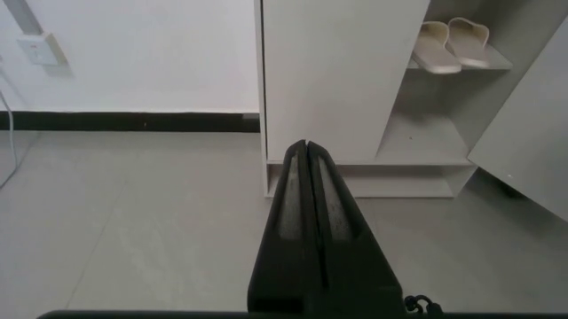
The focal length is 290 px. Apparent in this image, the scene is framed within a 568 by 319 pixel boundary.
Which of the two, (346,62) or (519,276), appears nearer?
(346,62)

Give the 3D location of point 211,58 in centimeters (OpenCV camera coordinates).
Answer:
(-19.2, -28.3, 79.4)

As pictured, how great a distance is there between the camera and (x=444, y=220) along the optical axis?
76.8cm

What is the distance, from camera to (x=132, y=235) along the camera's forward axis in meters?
0.720

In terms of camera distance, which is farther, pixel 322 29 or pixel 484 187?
pixel 484 187

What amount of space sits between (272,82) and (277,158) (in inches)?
7.39

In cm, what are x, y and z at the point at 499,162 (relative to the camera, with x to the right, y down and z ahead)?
(48.2, 0.0, 64.3)

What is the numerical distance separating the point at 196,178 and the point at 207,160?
0.229ft

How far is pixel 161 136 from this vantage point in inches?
37.23

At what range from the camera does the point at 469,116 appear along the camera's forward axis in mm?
723

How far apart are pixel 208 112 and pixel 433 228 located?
722 mm

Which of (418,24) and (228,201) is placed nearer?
(418,24)

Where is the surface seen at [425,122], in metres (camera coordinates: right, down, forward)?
(0.390, -0.109, 0.792)

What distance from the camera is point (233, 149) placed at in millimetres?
910

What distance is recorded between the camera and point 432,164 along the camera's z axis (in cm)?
70.0

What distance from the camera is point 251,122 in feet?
3.064

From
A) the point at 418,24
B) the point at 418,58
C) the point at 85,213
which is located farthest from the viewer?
the point at 85,213

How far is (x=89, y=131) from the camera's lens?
37.58 inches

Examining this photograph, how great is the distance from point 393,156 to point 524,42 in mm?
330

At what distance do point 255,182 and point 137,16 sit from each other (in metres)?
0.517

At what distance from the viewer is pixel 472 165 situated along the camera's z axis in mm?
694

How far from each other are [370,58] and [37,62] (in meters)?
0.852

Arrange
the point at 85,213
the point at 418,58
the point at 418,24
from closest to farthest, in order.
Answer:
1. the point at 418,24
2. the point at 418,58
3. the point at 85,213
